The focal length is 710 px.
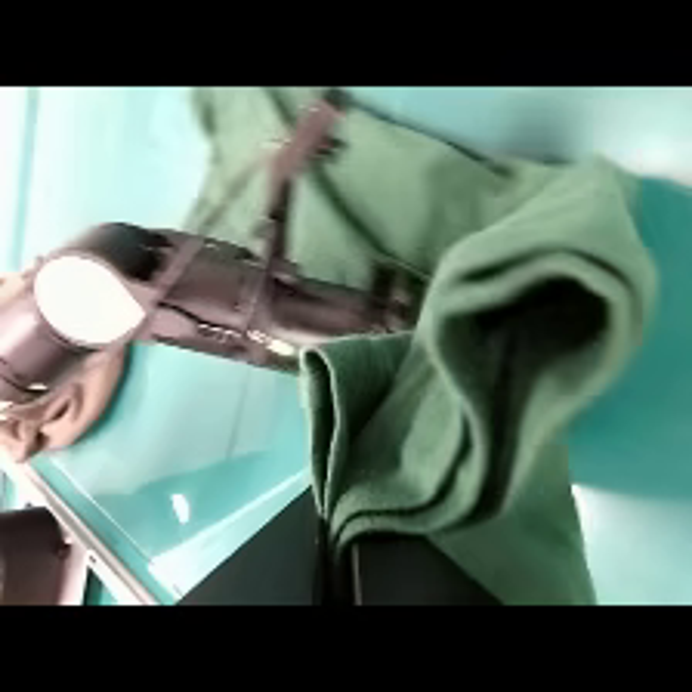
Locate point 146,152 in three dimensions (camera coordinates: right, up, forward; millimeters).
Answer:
(-142, 214, 654)

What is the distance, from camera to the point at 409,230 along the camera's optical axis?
0.438 metres

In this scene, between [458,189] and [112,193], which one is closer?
[458,189]

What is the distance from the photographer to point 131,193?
67.6 cm

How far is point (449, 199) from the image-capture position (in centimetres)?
42.2

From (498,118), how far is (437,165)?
0.045 meters

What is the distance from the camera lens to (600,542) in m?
0.409

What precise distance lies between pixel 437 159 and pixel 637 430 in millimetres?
195

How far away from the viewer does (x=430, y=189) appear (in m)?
0.429

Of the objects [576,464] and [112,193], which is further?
[112,193]

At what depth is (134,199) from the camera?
2.209 feet

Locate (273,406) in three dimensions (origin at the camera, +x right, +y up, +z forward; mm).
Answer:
(-22, -18, 583)

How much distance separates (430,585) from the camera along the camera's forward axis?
13.0 centimetres

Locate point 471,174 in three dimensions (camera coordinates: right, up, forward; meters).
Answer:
(0.100, 0.123, 0.416)

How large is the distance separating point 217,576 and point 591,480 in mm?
328

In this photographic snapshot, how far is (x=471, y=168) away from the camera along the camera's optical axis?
0.416 m

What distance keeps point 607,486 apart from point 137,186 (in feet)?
1.601

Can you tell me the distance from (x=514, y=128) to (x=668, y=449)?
0.203m

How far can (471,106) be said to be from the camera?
1.429 ft

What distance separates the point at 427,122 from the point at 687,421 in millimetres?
238
